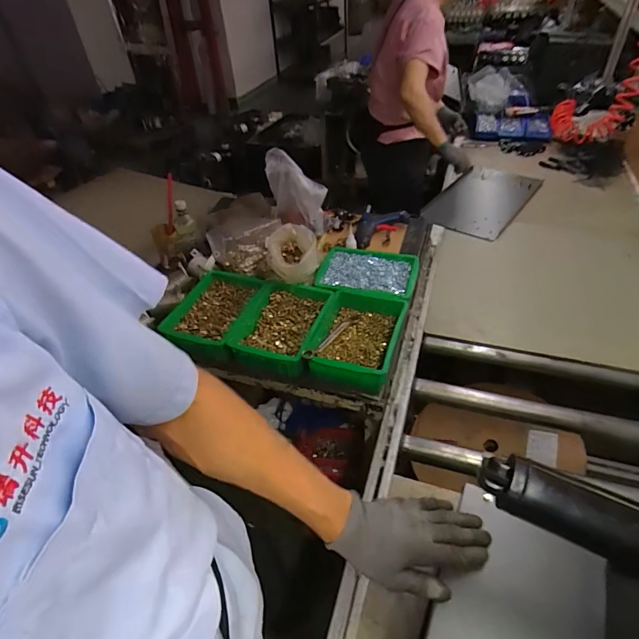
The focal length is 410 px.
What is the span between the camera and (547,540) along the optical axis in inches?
18.87

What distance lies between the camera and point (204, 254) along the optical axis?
1209 millimetres

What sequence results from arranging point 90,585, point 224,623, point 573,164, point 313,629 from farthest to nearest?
point 573,164, point 313,629, point 224,623, point 90,585

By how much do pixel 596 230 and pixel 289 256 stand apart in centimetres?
103.6

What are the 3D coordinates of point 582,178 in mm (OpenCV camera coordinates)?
(1021, -549, 1601)

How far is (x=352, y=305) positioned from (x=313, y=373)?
0.227 meters

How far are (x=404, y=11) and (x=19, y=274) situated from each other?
1.718 metres

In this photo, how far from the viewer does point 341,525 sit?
452mm

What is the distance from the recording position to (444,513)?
0.503m

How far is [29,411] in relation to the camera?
7.46 inches

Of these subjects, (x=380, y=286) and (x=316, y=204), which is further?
(x=316, y=204)

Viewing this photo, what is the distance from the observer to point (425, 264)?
1217 millimetres

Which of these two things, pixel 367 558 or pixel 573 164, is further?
pixel 573 164

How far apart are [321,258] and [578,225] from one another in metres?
0.887

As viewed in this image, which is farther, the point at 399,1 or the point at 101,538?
the point at 399,1

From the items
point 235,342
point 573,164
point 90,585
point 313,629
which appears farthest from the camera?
point 573,164

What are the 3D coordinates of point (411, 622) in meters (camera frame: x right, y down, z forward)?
(0.129, 0.423, 0.576)

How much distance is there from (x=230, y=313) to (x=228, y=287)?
0.279 ft

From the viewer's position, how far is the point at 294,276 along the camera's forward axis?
1057 millimetres

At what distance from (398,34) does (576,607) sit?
5.595 ft

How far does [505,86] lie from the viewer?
6.496 feet

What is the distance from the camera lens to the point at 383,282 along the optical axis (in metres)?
1.091

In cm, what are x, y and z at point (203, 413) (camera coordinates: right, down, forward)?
(-10.9, 8.9, 38.8)
